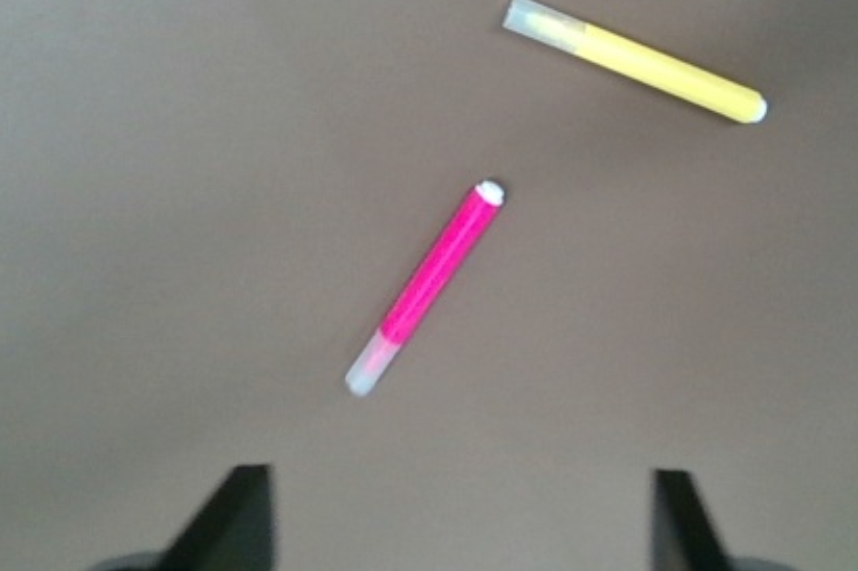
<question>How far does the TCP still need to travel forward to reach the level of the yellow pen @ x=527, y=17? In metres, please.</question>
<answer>roughly 0.211 metres</answer>
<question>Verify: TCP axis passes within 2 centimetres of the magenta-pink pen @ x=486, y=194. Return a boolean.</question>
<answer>false</answer>
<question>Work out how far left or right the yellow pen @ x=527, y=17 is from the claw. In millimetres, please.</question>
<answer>right by 16 millimetres</answer>
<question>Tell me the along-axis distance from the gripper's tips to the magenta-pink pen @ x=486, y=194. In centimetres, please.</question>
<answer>roughly 23.7 centimetres</answer>
